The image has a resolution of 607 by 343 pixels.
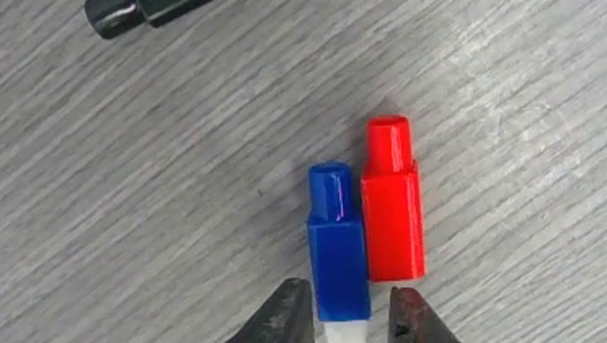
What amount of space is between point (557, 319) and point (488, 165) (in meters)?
0.042

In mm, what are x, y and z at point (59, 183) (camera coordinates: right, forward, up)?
(-54, 161, -3)

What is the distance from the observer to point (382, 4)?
0.145 meters

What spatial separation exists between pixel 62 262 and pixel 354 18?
0.284ft

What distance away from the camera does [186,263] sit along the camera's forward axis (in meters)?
0.165

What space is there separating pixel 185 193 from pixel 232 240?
0.049 feet

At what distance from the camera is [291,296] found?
133 mm

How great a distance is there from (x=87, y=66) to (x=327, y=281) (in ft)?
0.222

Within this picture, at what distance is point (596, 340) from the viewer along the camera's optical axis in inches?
6.43

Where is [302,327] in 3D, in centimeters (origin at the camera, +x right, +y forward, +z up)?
(0.0, 13.8, -3.1)

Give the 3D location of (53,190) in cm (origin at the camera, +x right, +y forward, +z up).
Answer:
(-5.5, 16.1, -0.4)

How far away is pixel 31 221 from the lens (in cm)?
16.4

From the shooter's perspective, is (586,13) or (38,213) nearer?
(586,13)

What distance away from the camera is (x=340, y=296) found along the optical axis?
15.0 cm

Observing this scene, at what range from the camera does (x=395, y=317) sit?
0.428 ft

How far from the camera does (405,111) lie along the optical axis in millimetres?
151

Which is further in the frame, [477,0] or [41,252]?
[41,252]

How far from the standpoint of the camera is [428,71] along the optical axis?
0.486 feet

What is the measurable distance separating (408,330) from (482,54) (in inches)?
2.56
